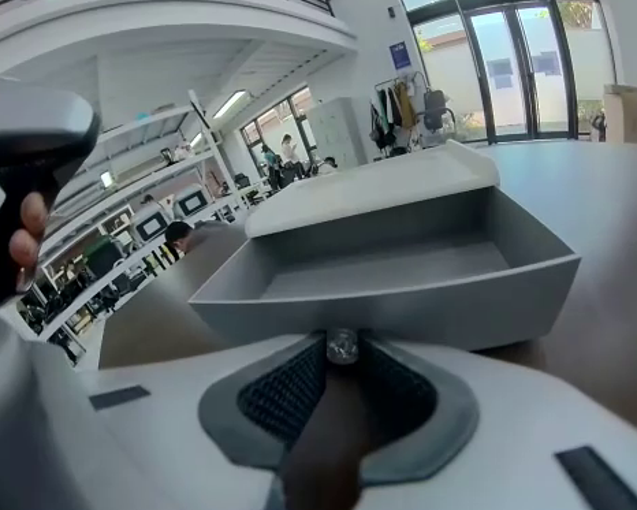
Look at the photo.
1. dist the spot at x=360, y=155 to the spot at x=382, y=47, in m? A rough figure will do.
2.2 meters
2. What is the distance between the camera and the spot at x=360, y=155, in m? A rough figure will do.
4.0 meters
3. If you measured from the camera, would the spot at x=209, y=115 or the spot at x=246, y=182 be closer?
the spot at x=209, y=115
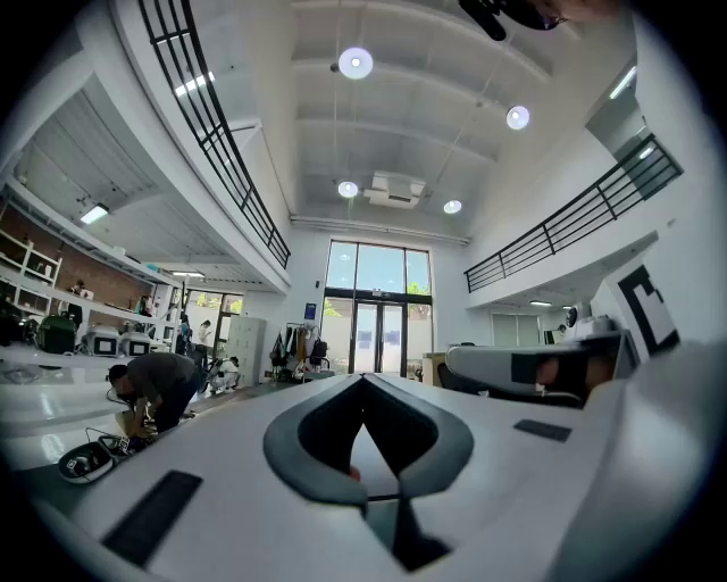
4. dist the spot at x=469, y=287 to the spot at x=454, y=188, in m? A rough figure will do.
3.4 meters
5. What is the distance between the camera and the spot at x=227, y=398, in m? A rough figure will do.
2.5 meters
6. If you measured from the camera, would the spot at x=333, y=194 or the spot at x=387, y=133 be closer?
the spot at x=387, y=133
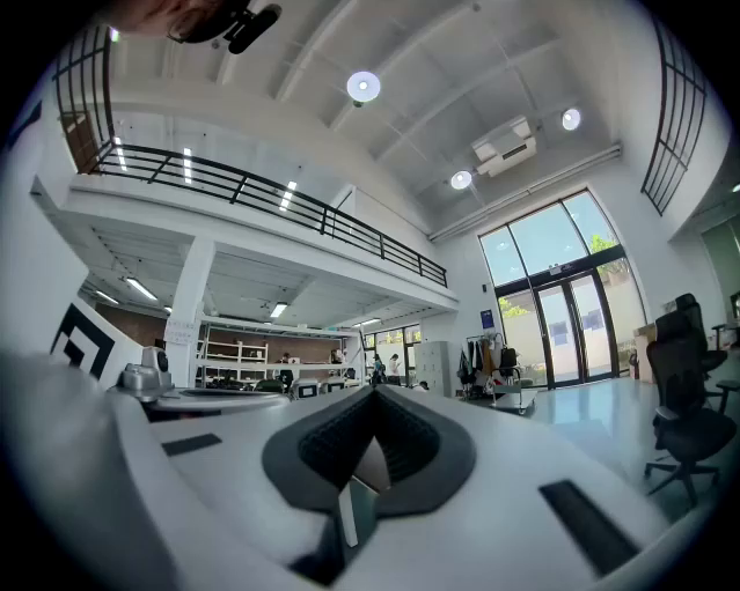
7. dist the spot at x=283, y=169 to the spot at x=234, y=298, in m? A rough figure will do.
3.7 meters
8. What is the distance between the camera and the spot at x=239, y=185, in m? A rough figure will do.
1.9 meters
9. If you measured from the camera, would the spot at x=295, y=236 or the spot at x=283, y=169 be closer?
the spot at x=295, y=236
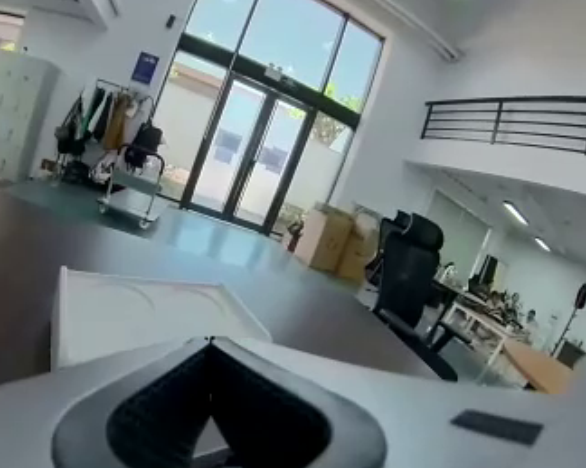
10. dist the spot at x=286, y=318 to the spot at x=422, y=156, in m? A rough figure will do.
5.7 meters
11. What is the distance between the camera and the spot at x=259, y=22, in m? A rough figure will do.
3.8 meters
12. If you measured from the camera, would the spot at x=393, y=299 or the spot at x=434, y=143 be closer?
the spot at x=393, y=299
